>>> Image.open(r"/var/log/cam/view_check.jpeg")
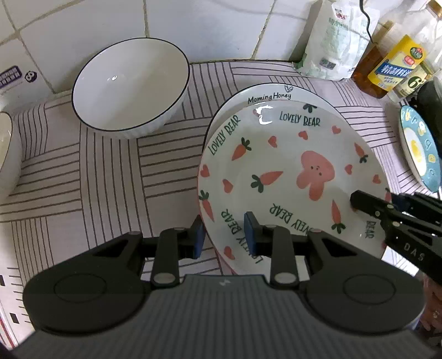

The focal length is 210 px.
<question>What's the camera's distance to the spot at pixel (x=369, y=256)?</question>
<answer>approximately 6.2 cm</answer>
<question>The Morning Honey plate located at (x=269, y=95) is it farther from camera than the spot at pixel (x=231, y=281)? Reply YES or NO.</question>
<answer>YES</answer>
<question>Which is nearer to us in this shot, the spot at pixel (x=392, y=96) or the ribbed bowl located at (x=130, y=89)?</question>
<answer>the ribbed bowl located at (x=130, y=89)</answer>
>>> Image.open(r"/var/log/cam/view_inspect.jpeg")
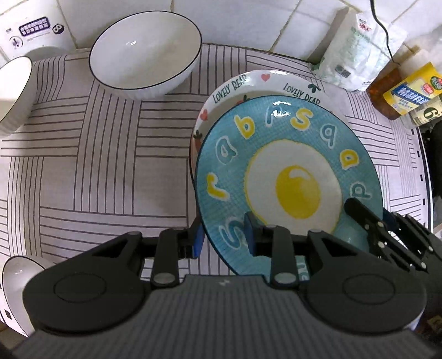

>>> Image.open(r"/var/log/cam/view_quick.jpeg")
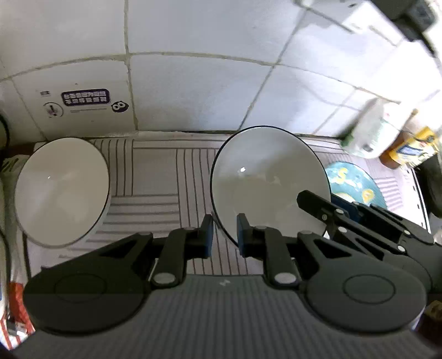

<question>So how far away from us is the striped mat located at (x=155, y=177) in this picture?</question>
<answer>approximately 24.9 cm</answer>
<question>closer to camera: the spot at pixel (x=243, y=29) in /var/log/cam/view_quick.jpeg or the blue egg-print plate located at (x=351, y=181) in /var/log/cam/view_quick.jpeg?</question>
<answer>the spot at pixel (x=243, y=29) in /var/log/cam/view_quick.jpeg</answer>
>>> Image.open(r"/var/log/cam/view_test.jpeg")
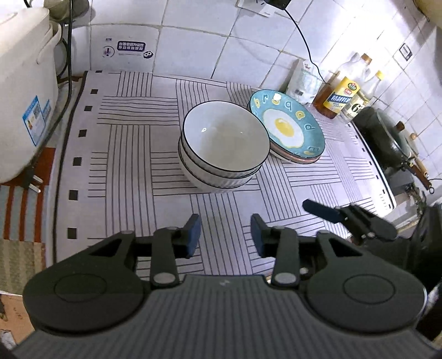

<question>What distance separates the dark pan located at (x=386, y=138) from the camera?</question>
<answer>approximately 61.7 cm</answer>
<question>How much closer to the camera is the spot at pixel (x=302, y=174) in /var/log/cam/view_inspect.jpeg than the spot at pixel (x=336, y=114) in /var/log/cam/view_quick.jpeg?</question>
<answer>10.9 cm</answer>
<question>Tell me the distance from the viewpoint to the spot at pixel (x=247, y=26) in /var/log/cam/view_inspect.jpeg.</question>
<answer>approximately 23.4 cm</answer>
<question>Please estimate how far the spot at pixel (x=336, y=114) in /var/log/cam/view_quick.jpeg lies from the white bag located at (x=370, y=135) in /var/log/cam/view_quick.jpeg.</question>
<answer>approximately 8.1 cm</answer>
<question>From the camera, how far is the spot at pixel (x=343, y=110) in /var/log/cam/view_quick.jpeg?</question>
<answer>approximately 30.0 cm</answer>
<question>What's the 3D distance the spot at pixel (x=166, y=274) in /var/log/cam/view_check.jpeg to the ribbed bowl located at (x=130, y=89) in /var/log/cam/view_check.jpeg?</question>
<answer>approximately 21.6 cm</answer>
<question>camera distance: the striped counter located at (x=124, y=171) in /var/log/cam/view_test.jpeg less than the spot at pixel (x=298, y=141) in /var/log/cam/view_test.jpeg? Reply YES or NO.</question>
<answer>YES</answer>
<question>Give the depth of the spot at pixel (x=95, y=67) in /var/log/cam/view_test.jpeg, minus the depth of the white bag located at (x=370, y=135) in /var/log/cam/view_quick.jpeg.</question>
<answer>6.3 cm</answer>
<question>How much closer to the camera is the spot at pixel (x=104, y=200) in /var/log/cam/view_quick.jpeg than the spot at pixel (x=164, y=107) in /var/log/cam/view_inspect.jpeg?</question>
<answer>5.7 cm</answer>
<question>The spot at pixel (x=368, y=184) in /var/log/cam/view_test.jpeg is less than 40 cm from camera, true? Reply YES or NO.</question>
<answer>NO</answer>
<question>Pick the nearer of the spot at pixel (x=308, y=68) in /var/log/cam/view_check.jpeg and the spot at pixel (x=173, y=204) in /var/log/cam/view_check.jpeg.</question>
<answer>the spot at pixel (x=173, y=204) in /var/log/cam/view_check.jpeg</answer>
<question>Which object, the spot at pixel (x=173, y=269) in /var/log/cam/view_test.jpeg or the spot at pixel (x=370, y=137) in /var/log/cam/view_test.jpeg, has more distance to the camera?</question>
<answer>the spot at pixel (x=370, y=137) in /var/log/cam/view_test.jpeg</answer>
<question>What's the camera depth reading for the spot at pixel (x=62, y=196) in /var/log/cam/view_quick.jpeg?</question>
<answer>approximately 20.0 cm</answer>
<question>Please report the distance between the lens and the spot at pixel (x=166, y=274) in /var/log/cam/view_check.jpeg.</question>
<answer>approximately 6.3 cm</answer>
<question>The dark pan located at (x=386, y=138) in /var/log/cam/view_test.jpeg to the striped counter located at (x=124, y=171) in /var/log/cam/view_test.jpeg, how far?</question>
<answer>approximately 87.4 cm</answer>
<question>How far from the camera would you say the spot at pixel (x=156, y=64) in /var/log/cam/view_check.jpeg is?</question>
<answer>approximately 20.0 cm</answer>
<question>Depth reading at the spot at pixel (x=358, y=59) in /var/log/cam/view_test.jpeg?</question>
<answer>approximately 49.5 cm</answer>
